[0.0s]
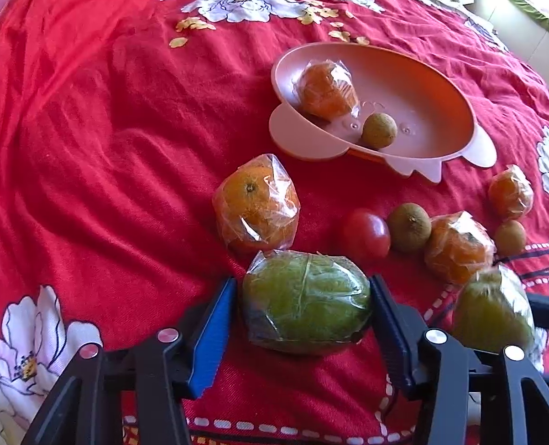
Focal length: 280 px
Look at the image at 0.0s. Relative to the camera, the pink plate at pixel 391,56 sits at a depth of 19.9 cm.
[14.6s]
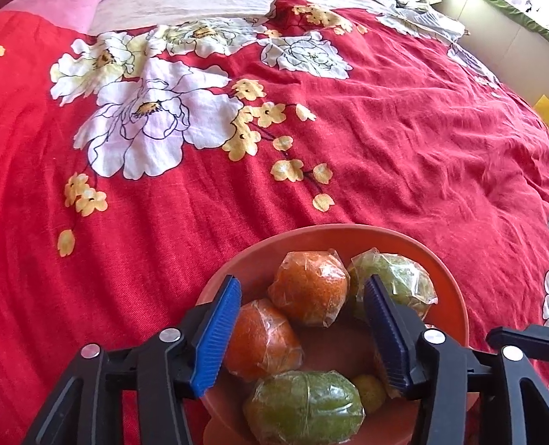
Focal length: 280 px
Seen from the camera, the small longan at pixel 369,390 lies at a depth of 12.0 cm.
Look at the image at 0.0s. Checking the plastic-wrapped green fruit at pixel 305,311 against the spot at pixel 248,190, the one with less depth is the plastic-wrapped green fruit at pixel 305,311.
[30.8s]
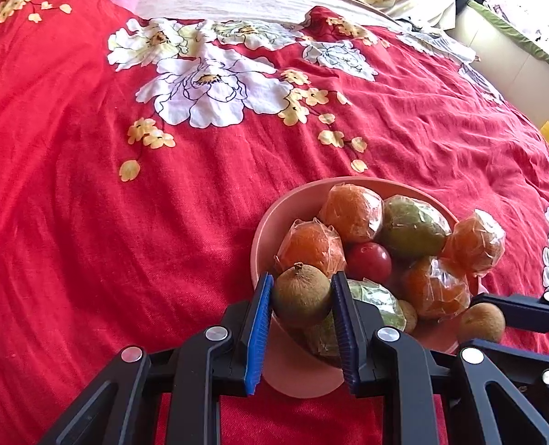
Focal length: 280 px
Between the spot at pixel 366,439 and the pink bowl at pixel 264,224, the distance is 13.9 cm.
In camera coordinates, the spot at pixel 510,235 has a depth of 18.8 cm.
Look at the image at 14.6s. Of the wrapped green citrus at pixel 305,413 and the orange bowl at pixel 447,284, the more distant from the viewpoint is the orange bowl.
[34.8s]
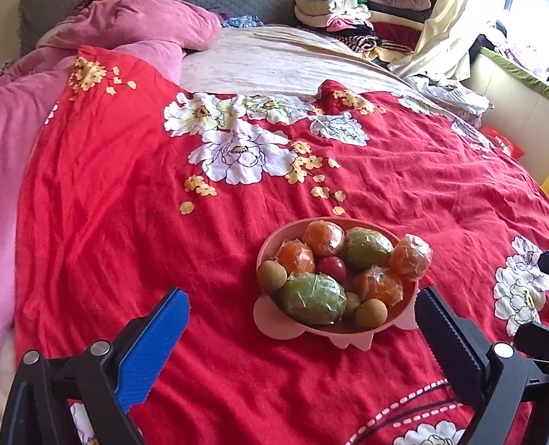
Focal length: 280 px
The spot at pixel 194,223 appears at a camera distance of 29.2 cm.
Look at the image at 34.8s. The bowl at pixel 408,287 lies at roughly 24.1 cm from the camera.
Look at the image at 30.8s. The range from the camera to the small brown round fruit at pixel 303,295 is 10.5 cm.
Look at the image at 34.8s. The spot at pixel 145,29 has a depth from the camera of 60.5 cm.
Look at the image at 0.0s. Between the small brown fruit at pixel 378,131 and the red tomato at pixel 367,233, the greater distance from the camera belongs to the small brown fruit.
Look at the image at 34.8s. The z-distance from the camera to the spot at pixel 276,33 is 125.9 cm.
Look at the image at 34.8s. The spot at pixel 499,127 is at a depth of 132.0 cm.
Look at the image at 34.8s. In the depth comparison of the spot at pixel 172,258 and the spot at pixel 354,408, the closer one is the spot at pixel 354,408.
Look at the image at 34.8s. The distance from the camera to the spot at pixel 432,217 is 32.3 cm.
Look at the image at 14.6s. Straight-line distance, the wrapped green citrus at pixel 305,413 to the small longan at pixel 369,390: 4.2 cm.
